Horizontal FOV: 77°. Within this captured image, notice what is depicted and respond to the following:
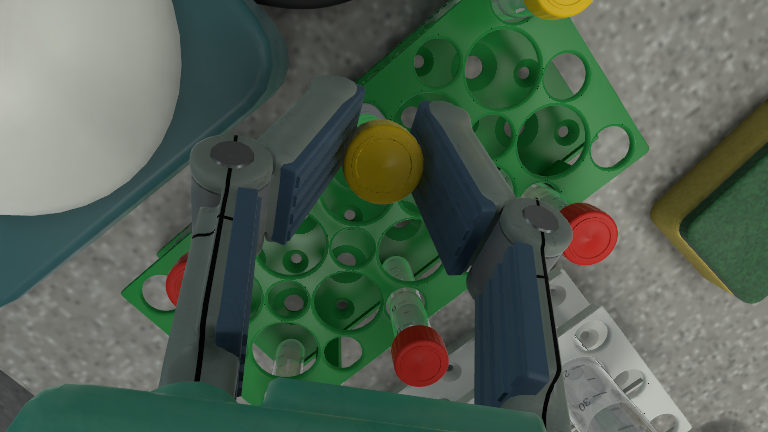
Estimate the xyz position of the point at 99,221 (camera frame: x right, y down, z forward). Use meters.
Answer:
(-0.097, 0.002, 0.164)

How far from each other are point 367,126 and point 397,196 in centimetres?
1.9

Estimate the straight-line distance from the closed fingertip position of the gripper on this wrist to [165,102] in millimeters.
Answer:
73

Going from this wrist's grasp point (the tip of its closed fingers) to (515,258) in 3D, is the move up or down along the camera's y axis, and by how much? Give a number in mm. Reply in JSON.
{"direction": "down", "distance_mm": 26}

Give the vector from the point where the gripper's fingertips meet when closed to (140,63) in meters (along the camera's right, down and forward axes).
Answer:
(-0.068, -0.024, 0.009)

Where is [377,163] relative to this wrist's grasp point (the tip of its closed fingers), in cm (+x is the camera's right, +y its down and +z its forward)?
(-0.1, 0.6, -0.9)

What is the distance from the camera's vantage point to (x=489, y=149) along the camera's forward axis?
23.5 centimetres

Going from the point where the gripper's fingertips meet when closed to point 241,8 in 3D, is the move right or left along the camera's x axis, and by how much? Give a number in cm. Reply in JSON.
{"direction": "left", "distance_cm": 4.3}

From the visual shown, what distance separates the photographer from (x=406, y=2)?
0.215 metres

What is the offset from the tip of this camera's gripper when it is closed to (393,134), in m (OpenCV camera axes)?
(0.003, -0.001, -0.011)

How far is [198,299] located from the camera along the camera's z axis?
72 mm

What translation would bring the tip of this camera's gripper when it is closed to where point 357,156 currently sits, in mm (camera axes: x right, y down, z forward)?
(-6, 4, -10)

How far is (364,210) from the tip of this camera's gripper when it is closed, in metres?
0.115

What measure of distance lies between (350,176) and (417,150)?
0.017m

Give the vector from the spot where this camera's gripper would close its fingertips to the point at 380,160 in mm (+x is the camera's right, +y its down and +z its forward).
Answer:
(0, 5, -9)

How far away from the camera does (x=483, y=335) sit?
96 millimetres

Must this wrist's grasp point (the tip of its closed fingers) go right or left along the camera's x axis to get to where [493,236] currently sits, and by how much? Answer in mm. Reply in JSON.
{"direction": "right", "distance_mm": 24}

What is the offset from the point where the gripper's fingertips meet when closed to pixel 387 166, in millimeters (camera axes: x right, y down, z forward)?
(1, 6, -9)

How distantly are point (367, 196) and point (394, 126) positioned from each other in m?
0.018

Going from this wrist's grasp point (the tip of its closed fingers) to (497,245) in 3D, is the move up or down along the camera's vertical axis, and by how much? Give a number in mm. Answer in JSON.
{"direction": "down", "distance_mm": 24}
